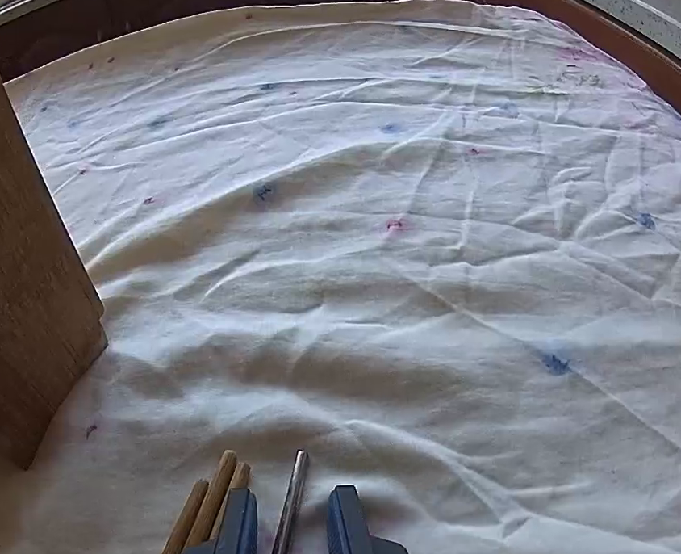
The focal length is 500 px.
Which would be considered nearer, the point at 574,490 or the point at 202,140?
the point at 574,490

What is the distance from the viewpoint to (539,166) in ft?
0.73

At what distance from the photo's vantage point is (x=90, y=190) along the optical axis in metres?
0.24

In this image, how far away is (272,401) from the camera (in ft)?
0.46

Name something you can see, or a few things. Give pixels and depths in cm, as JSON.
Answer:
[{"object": "white flowered tablecloth", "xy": [438, 224], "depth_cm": 19.3}]

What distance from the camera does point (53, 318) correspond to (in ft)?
0.45

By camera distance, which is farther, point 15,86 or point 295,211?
point 15,86

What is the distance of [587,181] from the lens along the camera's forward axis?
214 mm

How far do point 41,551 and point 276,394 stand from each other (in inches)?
3.39

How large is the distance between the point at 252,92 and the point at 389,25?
139 mm

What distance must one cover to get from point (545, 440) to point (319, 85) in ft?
0.81

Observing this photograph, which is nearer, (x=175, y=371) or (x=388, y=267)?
(x=175, y=371)

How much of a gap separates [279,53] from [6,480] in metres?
0.32

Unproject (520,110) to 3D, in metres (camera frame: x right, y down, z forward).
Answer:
(0.104, -0.100, 0.265)

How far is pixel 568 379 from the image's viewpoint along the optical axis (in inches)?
5.48

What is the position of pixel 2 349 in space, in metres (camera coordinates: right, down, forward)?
(-0.095, 0.017, 0.117)

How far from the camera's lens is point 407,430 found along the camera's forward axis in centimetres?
13.2

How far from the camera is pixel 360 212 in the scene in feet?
0.66
